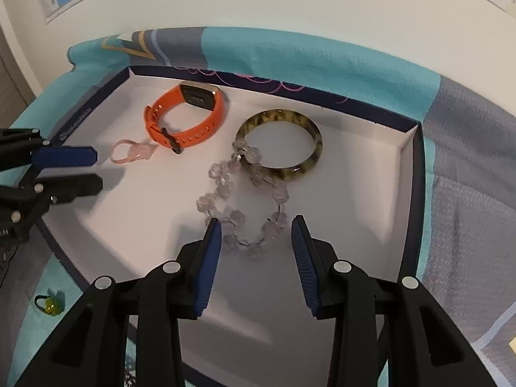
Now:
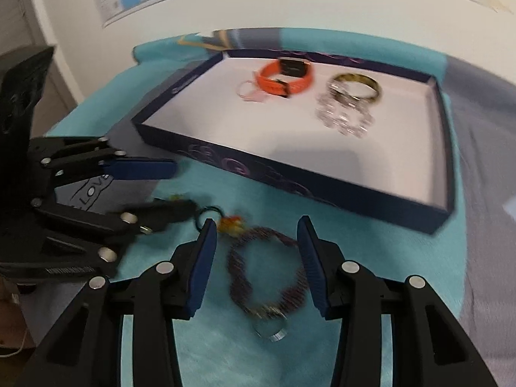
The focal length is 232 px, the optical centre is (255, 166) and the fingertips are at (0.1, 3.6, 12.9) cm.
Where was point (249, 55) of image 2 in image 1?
[154, 73]
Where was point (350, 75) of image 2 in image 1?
[277, 112]
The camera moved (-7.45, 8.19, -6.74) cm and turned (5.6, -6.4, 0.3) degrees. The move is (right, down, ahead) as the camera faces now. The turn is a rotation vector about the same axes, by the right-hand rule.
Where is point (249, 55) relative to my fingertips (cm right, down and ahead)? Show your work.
Same point in image 1: (154, 73)
Lens distortion: too large to triangulate
Depth ≈ 30.7 cm
Right of the camera ≈ -0.8 cm
Down from the camera ≈ -16.0 cm
From the fingertips = (right, down, depth) - fingertips = (-0.8, -16.0, 30.7) - (0.1, 3.6, 12.9) = (-0.9, -19.6, 17.8) cm
Between the fingers? no
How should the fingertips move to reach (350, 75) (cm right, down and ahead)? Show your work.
Same point in image 1: (277, 112)
Lens distortion: too large to triangulate
Depth ≈ 24.7 cm
Right of the camera ≈ 11.4 cm
Down from the camera ≈ -10.9 cm
From the fingertips = (right, down, depth) - fingertips = (11.4, -10.9, 24.7) - (0.1, 3.6, 12.9) = (11.3, -14.5, 11.8) cm
Between the fingers? no
